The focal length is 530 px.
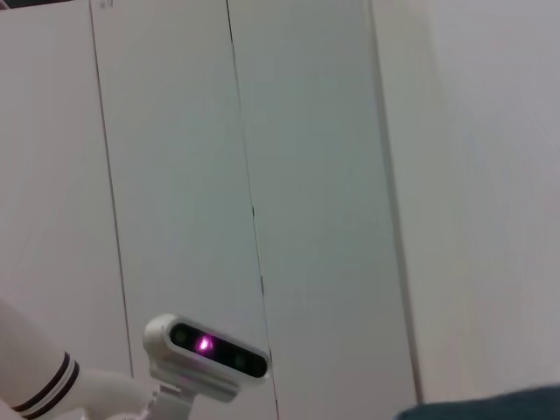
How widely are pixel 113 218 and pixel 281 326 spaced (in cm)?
46.9

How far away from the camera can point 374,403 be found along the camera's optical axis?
47.42 inches

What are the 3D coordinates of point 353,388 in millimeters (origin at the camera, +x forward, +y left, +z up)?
(1209, -153, -402)

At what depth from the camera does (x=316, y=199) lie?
3.995ft

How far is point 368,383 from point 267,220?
0.437 m

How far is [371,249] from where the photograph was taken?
1.189 meters

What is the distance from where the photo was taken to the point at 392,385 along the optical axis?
3.929ft

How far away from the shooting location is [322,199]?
3.986 feet

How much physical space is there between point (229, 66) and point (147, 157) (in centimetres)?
28.9

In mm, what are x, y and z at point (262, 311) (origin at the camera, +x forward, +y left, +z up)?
(1235, 53, -231)

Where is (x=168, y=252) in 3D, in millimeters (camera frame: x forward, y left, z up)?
(1255, 278, -96)

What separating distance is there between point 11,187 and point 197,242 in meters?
0.459

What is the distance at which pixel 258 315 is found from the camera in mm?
1237

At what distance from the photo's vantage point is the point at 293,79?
1.233 m

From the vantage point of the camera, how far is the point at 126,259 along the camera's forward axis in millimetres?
1259

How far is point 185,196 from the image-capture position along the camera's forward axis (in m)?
1.255

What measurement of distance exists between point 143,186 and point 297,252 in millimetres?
400

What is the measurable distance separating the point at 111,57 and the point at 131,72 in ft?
0.198
